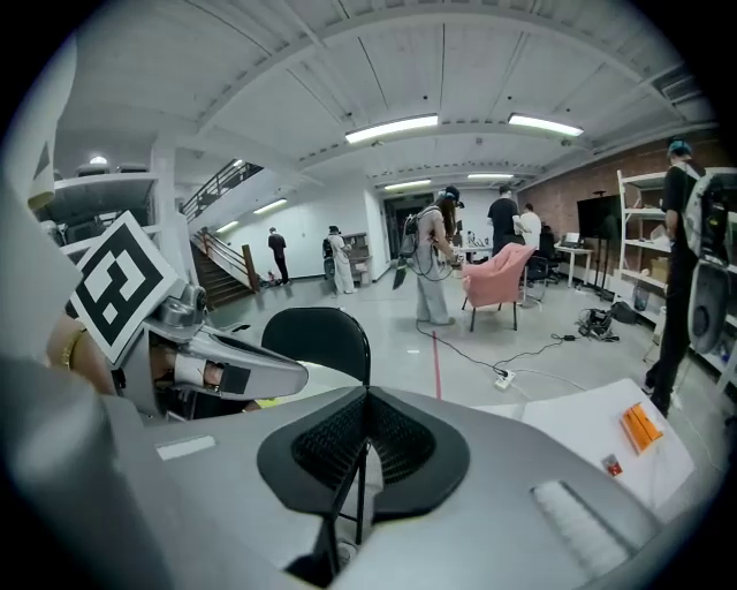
**Quick one: depth of the spot at pixel (257, 286), in feet? Round it.**
Around 14 feet

**What's the camera depth reading for the spot at pixel (335, 194), in feet? Round it.**
Around 13 feet

**The spot at pixel (289, 356) further away than the spot at pixel (477, 287)? Yes or no?**
No

**Note to self: check how much farther the spot at pixel (402, 217) is from the camera than the spot at pixel (359, 188). In feet, please. Round it.**
Around 6 feet

